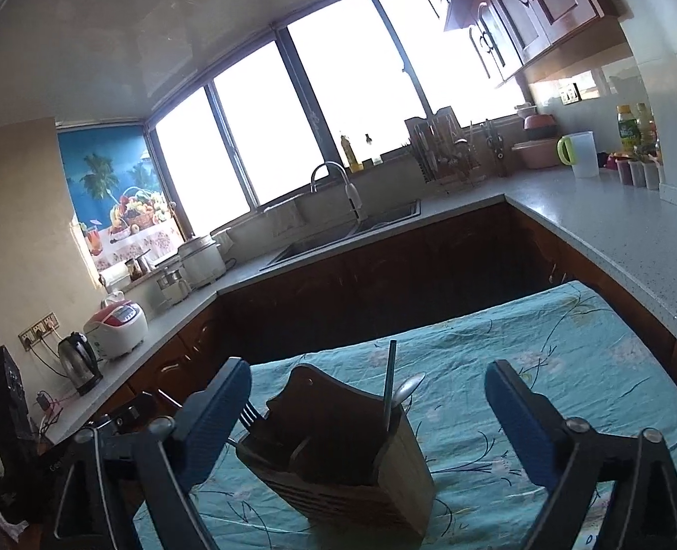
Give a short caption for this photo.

Robot gripper facing a kitchen utensil holder

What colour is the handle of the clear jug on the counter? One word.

Green

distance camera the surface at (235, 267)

Approx. 1.976 metres

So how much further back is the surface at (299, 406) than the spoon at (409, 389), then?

Approx. 0.047 metres

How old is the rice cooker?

The photo can't show how old the rice cooker is.

